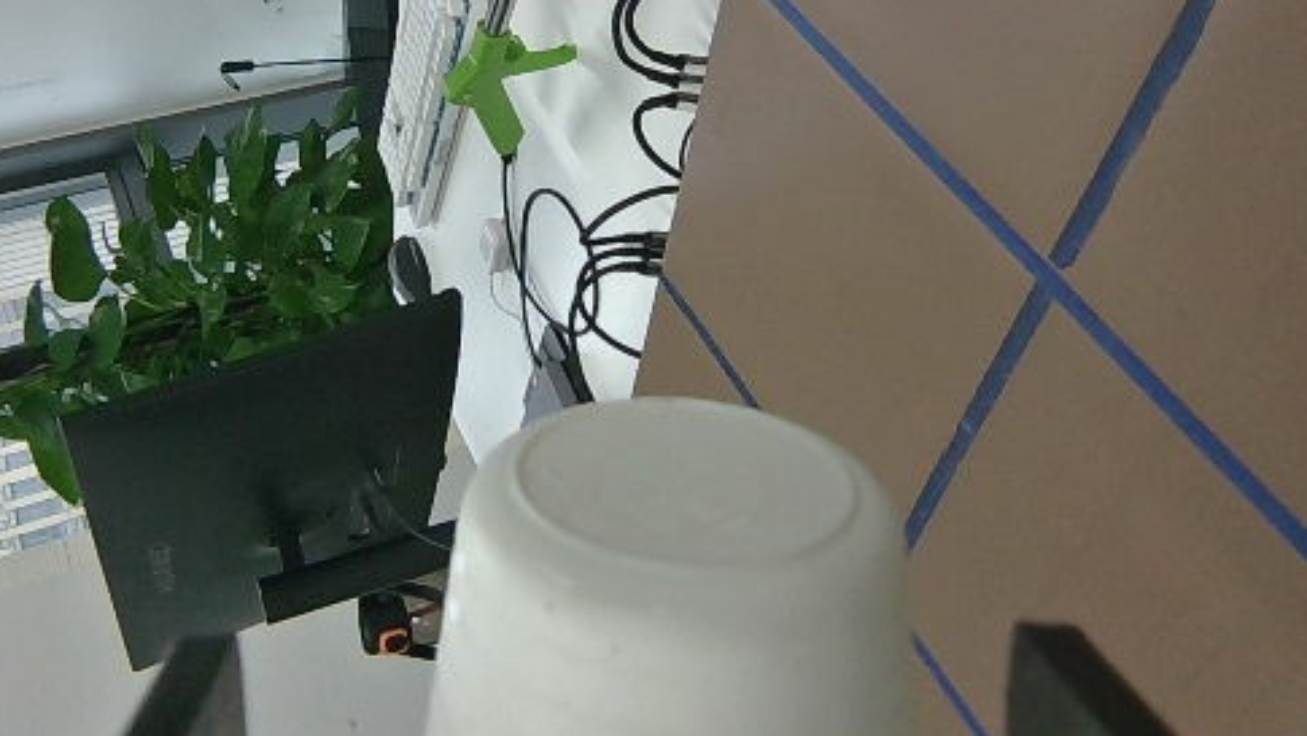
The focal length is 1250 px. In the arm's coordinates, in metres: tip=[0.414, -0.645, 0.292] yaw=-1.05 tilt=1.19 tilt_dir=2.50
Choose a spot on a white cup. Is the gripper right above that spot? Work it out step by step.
White cup: at (672, 664)
Spot straight below the gripper: (617, 656)
Gap right in the image ~ 0.018 m
Gap up in the image ~ 0.020 m
Image right, in the arm's axes = (cos(yaw), sin(yaw)) = (cos(-1.05), sin(-1.05)) = (0.498, -0.867)
Image up, in the arm's axes = (-sin(yaw), cos(yaw)) = (0.867, 0.498)
Move = gap right * image right + gap up * image up = 0.018 * (0.498, -0.867) + 0.020 * (0.867, 0.498) = (0.026, -0.006) m
New position = tip + move = (0.414, -0.645) + (0.026, -0.006) = (0.440, -0.651) m
Length of the move = sqrt(0.026**2 + (-0.006)**2) = 0.027 m
Lined up (within 0.02 m)? 0.027 >= 0.02, so no
